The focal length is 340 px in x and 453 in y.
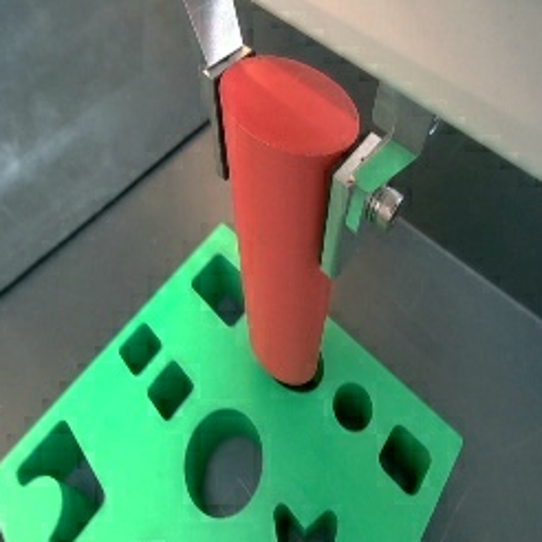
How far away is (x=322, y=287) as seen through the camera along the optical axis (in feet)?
0.52

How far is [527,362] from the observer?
290mm

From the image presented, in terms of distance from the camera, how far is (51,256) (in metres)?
0.38

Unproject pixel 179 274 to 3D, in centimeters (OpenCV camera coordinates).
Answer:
(-7.9, 0.2, 29.6)

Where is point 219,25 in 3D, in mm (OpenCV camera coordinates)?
(-19, -69, 128)

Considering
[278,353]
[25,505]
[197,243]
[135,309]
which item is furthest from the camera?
[197,243]

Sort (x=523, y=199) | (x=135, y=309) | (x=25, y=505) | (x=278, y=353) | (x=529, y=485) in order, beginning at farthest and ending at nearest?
(x=135, y=309) → (x=523, y=199) → (x=529, y=485) → (x=25, y=505) → (x=278, y=353)

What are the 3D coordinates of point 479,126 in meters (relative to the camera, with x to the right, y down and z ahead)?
(0.042, -0.022, 0.069)

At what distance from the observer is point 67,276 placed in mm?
367

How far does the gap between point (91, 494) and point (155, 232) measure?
207 mm

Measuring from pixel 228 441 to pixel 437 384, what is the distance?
176mm

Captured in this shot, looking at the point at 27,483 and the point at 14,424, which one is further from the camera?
the point at 14,424

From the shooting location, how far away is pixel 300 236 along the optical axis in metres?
0.13

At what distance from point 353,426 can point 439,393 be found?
76 mm

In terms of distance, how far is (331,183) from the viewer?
0.397 feet

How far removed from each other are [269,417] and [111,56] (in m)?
0.38

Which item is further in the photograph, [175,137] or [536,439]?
[175,137]

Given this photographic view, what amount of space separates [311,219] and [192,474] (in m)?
0.18

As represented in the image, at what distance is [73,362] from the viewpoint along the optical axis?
1.044 ft

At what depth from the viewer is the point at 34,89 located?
37.9 centimetres

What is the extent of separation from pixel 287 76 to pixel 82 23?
394 millimetres

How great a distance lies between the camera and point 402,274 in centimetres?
33.8

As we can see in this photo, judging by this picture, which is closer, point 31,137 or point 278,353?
point 278,353
